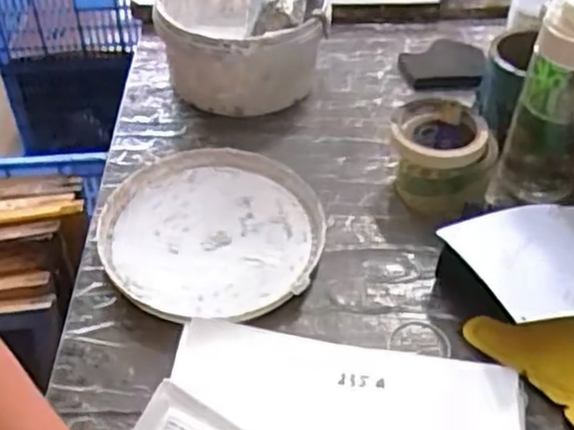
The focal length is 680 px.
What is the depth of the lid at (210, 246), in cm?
67.4
